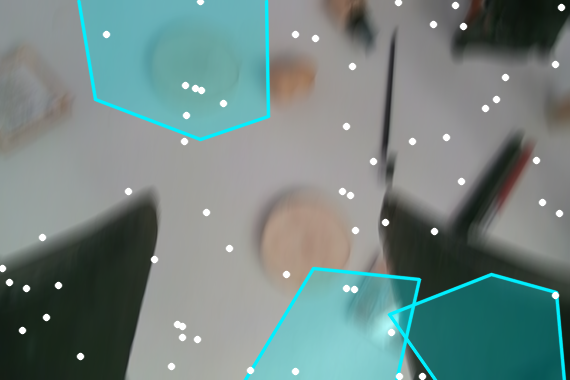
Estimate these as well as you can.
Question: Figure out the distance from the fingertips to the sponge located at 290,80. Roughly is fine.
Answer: 27 centimetres, roughly.

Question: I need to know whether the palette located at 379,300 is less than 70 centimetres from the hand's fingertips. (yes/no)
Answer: Yes

